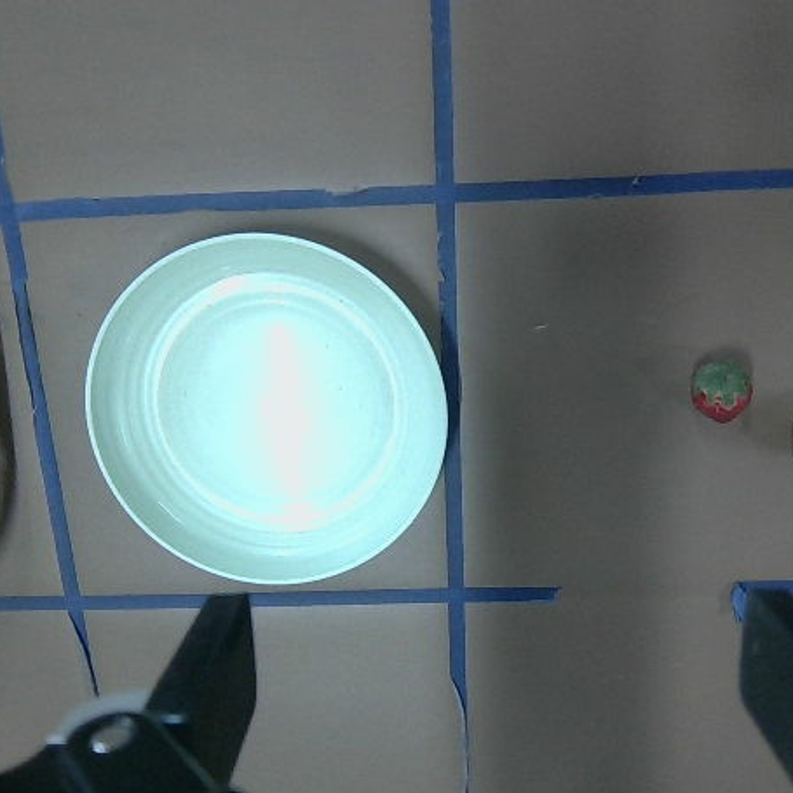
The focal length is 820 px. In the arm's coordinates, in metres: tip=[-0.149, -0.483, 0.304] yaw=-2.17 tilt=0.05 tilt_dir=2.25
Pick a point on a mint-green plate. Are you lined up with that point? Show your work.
Mint-green plate: at (267, 401)
Spot straight below the gripper: (477, 347)
Gap right in the picture ≈ -0.120 m
Gap up in the picture ≈ -0.029 m
Picture right, in the arm's axes = (cos(yaw), sin(yaw)) = (cos(-2.17), sin(-2.17)) = (-0.564, -0.826)
Picture up, in the arm's axes = (-sin(yaw), cos(yaw)) = (0.826, -0.564)
Move = gap right × picture right + gap up × picture up = -0.120 × (-0.564, -0.826) + (-0.029) × (0.826, -0.564) = (0.044, 0.115) m
Goal = tip + move = (-0.149, -0.483) + (0.044, 0.115) = (-0.105, -0.368) m
Length of the move = √(0.044² + 0.115²) = 0.123 m
Lined up (within 0.02 m)? 0.123 ≥ 0.02, so no
